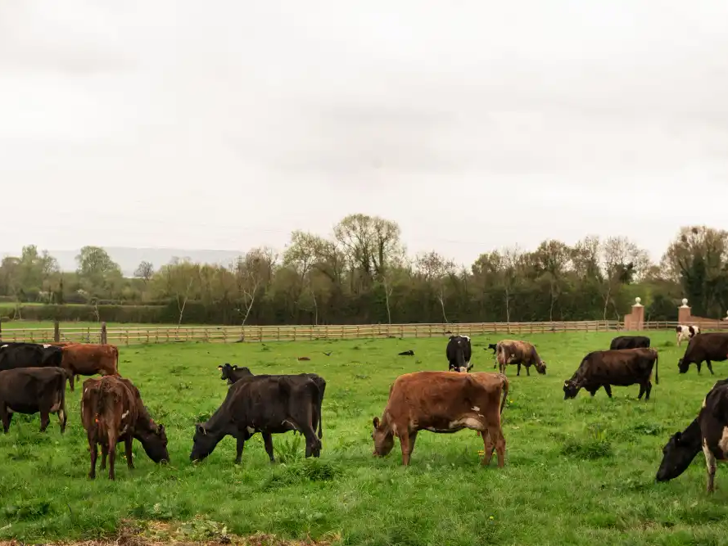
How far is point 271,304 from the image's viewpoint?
60507mm

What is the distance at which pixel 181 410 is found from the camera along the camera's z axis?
15.0 metres

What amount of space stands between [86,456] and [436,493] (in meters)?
5.91

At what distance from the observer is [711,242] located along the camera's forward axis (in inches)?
2440

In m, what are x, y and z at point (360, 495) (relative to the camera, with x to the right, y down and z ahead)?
(-0.04, 2.77, 8.02)

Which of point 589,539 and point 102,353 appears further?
point 102,353

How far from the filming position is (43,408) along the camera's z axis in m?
12.4

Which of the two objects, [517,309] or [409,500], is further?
[517,309]

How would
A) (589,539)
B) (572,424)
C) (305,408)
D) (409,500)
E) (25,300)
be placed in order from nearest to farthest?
(589,539) → (409,500) → (305,408) → (572,424) → (25,300)

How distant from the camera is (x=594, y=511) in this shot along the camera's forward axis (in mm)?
7503

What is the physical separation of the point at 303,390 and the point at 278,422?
63 cm

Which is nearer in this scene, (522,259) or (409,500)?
(409,500)

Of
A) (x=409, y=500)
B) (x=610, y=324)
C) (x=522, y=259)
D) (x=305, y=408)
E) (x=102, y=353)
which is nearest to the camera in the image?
(x=409, y=500)

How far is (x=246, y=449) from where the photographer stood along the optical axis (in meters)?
11.2

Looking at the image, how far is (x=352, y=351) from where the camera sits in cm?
3296

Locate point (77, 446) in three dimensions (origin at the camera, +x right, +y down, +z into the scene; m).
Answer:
(-5.03, 3.05, 11.22)

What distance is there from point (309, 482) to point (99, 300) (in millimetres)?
68910

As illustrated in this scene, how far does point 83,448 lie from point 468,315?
51415 mm

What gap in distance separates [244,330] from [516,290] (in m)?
29.1

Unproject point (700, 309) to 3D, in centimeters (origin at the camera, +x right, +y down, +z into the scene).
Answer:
(3193, 351, 6201)

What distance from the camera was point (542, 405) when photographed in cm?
1598

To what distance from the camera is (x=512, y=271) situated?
61.5 m

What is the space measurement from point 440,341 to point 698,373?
18.3 metres
